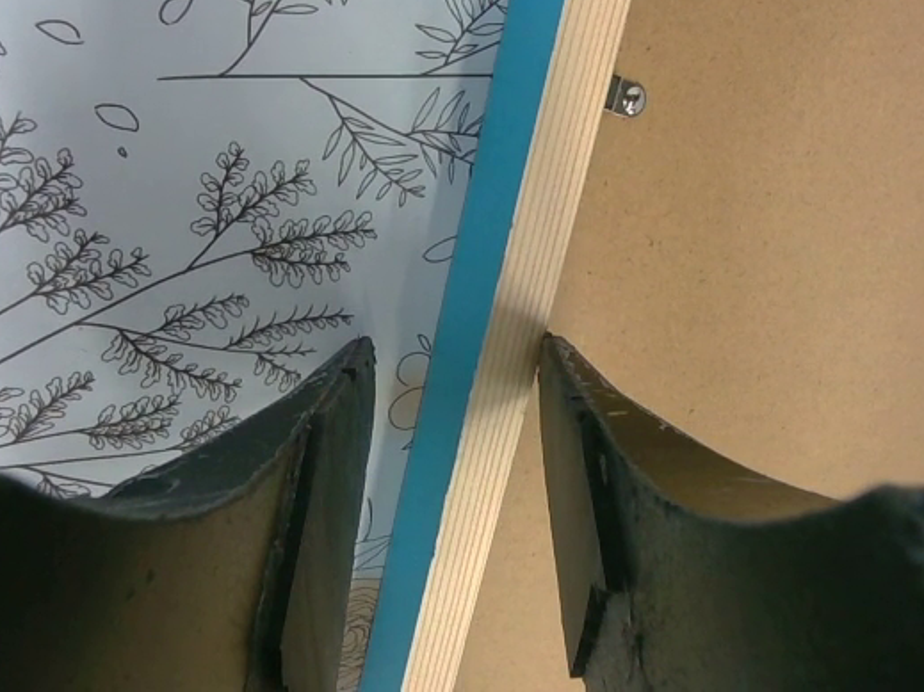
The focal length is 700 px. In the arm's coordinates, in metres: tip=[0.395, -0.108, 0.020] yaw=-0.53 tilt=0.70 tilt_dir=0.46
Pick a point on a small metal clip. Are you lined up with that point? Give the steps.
Small metal clip: at (625, 100)
Where the gripper would land if it went straight down: (451, 358)
Offset right in the image ≈ 0.040 m
Offset up in the image ≈ 0.054 m
Image right, in the arm's axes = (cos(yaw), sin(yaw)) = (cos(-0.53), sin(-0.53)) = (0.863, -0.506)
Image up, in the arm's axes = (-sin(yaw), cos(yaw)) = (0.506, 0.863)
Move = offset right * image right + offset up * image up = 0.040 * (0.863, -0.506) + 0.054 * (0.506, 0.863) = (0.062, 0.026) m
Goal = tip + move = (0.395, -0.108) + (0.062, 0.026) = (0.457, -0.082) m
Length of the move = sqrt(0.062^2 + 0.026^2) = 0.067 m
Lined up (within 0.02 m)? 0.067 >= 0.02, so no
